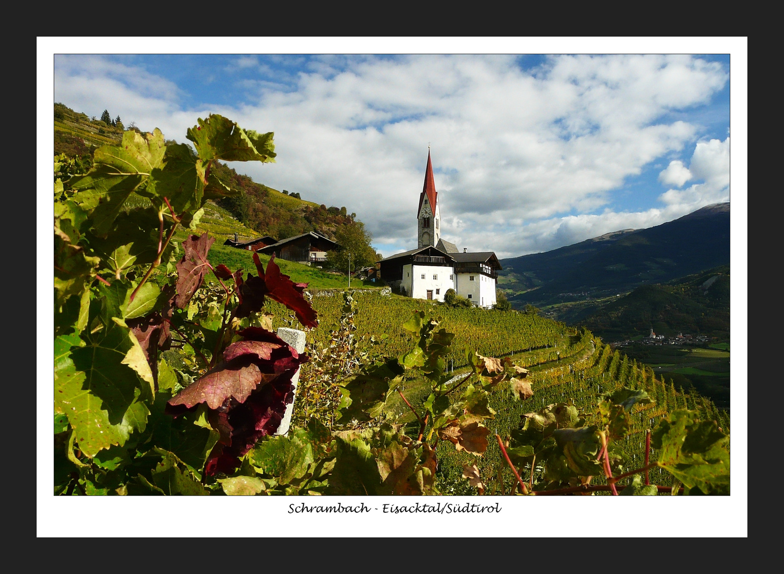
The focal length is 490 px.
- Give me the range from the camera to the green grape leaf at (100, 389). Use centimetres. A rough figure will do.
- Roughly 51 cm.
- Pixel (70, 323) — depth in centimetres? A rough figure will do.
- 51 cm, roughly.
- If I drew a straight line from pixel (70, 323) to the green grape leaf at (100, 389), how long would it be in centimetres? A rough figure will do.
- My estimate is 8 cm.
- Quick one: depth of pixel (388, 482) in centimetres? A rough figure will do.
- About 51 cm from the camera.
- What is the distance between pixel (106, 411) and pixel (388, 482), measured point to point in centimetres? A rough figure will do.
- Estimated: 30 cm.
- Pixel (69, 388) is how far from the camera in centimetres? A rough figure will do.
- Depth: 51 cm.
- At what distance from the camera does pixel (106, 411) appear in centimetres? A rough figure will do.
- 51 cm or so.
